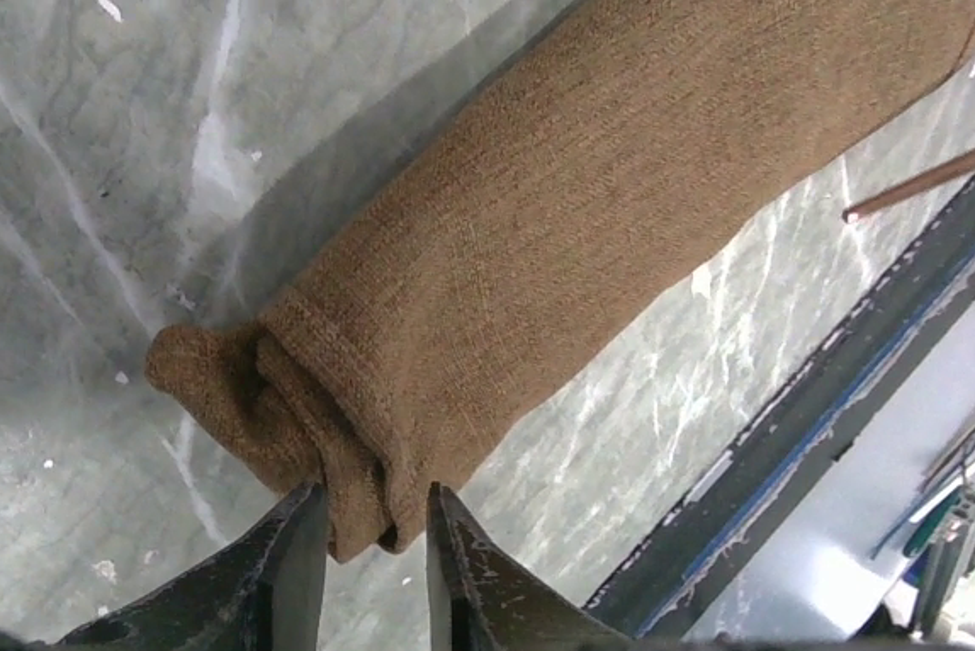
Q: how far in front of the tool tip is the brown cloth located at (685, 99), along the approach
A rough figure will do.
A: About 8 centimeters
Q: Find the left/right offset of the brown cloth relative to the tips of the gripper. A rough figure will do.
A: Right: 7 centimeters
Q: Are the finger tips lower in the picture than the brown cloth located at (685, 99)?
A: Yes
